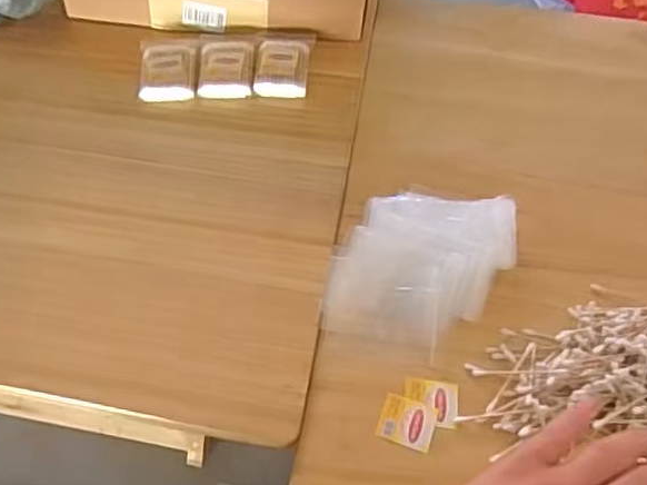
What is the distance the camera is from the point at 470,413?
0.551m

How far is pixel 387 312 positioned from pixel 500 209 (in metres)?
0.141

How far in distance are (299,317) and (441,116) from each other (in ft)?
1.006

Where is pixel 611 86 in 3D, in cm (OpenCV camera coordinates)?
(32.3, -17.6, 80.4)

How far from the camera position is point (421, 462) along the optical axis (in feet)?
1.729

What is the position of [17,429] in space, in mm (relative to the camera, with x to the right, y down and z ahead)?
(-498, 305, 1033)

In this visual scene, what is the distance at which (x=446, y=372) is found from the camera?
0.568 meters

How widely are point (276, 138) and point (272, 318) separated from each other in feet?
0.642

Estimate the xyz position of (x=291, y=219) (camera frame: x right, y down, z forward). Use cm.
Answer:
(-3.3, -2.2, 66.1)

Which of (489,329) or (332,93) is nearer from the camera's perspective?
(489,329)

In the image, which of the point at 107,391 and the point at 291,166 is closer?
the point at 107,391

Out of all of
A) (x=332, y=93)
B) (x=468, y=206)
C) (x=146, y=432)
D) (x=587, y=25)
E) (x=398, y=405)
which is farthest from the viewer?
(x=146, y=432)

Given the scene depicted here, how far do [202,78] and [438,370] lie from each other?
1.285ft

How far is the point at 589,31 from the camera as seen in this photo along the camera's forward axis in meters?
0.826

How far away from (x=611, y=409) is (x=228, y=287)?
33.7 cm

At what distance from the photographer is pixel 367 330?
58.0 centimetres

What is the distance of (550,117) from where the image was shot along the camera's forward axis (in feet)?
2.628

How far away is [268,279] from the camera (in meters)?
0.639

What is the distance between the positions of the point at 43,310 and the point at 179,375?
0.449 ft

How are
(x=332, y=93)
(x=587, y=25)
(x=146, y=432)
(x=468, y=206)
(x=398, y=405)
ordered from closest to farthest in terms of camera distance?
(x=398, y=405), (x=468, y=206), (x=332, y=93), (x=587, y=25), (x=146, y=432)

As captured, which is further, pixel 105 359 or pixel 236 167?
pixel 236 167

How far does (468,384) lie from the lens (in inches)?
22.15

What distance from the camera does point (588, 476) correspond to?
0.345 m
